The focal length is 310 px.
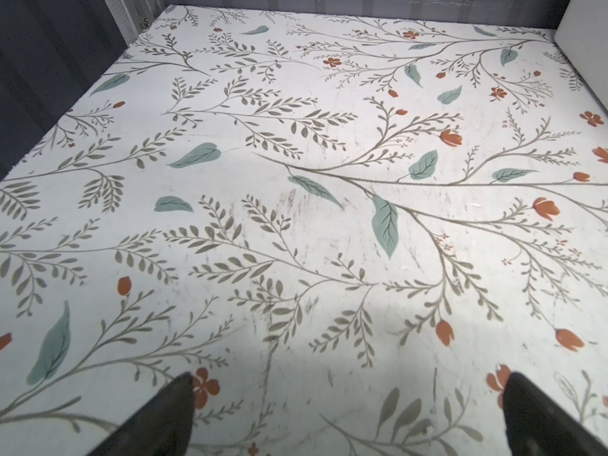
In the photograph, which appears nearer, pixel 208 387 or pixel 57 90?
pixel 208 387

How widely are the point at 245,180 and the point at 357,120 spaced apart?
92 mm

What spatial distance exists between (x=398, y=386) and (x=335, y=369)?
0.089 feet

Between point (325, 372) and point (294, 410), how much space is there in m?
0.018

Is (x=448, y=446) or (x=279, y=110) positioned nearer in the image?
(x=448, y=446)

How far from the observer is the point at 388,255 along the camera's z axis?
0.162 m

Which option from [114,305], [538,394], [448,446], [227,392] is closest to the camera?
[538,394]

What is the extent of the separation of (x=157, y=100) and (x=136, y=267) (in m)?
0.139

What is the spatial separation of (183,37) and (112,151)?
0.149 meters

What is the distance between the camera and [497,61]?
0.843ft

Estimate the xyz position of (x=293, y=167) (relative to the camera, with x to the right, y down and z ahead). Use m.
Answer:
(-0.005, -0.037, 0.203)

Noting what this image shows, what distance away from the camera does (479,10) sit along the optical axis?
328 mm

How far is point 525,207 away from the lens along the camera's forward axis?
0.170m

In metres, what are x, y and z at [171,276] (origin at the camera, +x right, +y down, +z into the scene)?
(-0.064, 0.022, 0.168)

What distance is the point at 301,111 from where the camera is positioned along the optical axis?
9.26 inches

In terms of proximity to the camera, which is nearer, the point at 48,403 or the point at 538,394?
the point at 538,394

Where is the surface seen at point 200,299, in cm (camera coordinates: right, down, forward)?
(-4.8, 3.2, 16.0)

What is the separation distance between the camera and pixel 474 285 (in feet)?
0.485

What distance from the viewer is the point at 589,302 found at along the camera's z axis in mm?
136

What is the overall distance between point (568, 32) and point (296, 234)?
0.273 metres

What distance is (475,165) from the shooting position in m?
0.191

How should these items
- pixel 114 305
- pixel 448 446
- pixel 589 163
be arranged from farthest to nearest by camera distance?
pixel 589 163 > pixel 114 305 > pixel 448 446

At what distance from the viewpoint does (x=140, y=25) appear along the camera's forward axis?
395 millimetres
